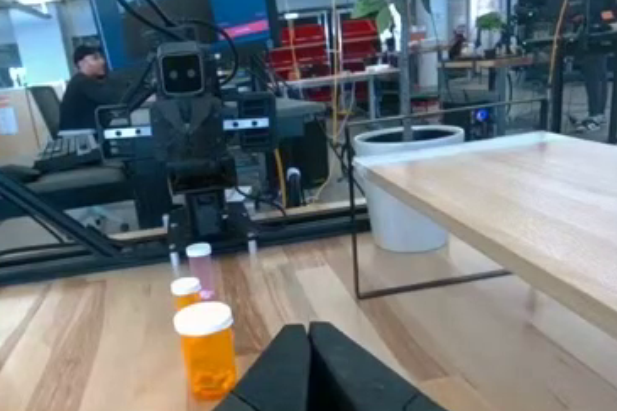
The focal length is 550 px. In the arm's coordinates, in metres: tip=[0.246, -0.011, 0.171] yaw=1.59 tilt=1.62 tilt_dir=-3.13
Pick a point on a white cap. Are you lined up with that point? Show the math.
White cap: at (205, 318)
Spot straight below the gripper: below the picture
Offset right in the picture ≈ -0.064 m
Offset up in the picture ≈ 0.290 m
Picture right, in the arm's axes = (cos(yaw), sin(yaw)) = (cos(1.59), sin(1.59)) = (-0.019, 1.000)
Picture up, in the arm's axes = (-sin(yaw), cos(yaw)) = (-1.000, -0.019)
Move = offset right × picture right + offset up × picture up = -0.064 × (-0.019, 1.000) + 0.290 × (-1.000, -0.019) = (-0.289, -0.070) m
Goal = tip + move = (0.246, -0.011) + (-0.289, -0.070) = (-0.043, -0.081) m
Length of the move = √((-0.289)² + (-0.070)²) = 0.297 m
Lined up (within 0.02 m)? 0.297 ≥ 0.02, so no
